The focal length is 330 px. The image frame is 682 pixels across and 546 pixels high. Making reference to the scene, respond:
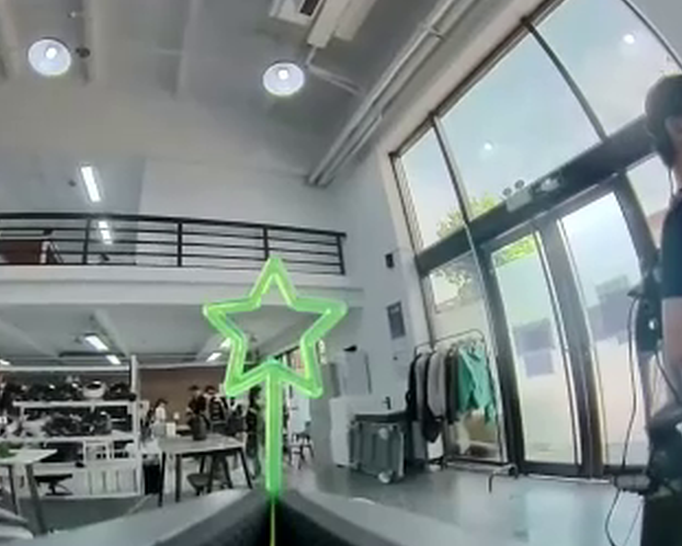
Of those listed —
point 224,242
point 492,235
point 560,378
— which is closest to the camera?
point 560,378

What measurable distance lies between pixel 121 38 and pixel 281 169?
3.446 meters

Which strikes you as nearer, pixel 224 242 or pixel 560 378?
pixel 560 378

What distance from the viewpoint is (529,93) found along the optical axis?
133.05 inches

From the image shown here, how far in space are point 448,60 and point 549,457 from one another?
15.175 feet

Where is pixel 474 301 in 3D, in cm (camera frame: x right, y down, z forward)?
(158.9, 30.8, 391.3)

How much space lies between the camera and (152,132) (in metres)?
4.903

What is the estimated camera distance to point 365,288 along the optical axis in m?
5.273

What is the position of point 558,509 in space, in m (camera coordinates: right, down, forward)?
(1.779, 1.715, 2.024)

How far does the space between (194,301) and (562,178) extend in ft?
14.213

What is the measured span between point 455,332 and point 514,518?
2.322m

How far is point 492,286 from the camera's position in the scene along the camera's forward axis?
370.0 cm

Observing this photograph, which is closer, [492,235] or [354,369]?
[492,235]

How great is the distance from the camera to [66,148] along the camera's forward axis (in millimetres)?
4168

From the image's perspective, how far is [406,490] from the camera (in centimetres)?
310.1

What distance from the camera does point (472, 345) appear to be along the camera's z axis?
337.5 centimetres

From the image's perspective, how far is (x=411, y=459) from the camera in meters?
3.879

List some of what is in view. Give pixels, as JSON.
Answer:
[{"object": "star", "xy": [275, 343]}]
